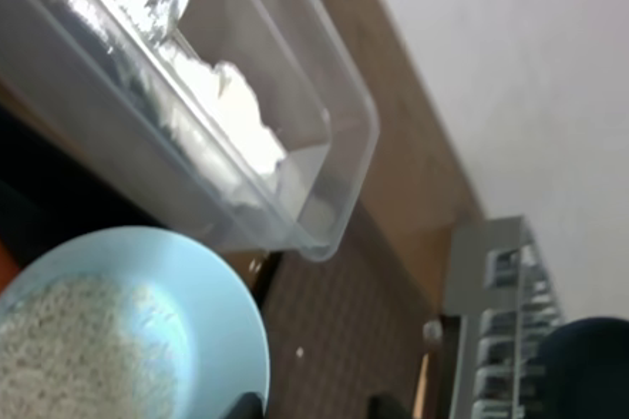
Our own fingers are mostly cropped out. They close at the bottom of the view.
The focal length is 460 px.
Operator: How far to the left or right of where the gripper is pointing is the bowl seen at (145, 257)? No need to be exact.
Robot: 3 inches left, roughly.
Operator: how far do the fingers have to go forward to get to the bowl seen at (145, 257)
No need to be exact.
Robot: Around 4 inches forward.
